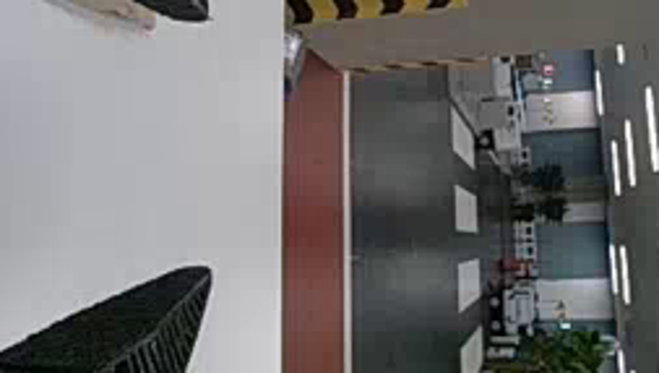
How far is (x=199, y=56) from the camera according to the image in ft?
1.444

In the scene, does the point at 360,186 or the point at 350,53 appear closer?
the point at 350,53

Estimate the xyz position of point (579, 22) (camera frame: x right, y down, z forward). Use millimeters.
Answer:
(1072, -705, 2254)

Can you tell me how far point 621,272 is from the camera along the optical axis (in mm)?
8556

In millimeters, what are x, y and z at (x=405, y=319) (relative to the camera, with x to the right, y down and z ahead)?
(554, 950, 4114)

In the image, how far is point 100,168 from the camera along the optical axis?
35.0 centimetres

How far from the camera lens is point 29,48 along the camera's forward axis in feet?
1.007

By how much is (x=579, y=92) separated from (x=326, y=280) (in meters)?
7.547

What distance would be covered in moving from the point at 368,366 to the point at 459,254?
140.28 inches

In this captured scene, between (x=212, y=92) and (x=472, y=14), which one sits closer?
(x=212, y=92)

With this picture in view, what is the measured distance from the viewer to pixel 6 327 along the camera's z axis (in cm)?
29.7

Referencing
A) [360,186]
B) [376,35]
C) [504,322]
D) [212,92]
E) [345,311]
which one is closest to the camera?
[212,92]

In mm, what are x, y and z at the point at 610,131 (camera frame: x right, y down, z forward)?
(4529, -865, 8503)

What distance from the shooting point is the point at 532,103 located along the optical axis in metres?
9.157

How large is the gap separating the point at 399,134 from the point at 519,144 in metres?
5.366

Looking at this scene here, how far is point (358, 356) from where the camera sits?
3.173 m

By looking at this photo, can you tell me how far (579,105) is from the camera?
28.986ft

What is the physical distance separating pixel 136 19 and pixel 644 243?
30.896 feet

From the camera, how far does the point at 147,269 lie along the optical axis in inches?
15.22

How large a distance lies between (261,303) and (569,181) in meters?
9.424

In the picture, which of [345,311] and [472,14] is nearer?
[472,14]

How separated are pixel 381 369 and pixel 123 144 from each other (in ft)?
11.261

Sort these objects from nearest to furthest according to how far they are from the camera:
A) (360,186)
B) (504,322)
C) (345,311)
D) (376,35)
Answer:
1. (376,35)
2. (345,311)
3. (360,186)
4. (504,322)
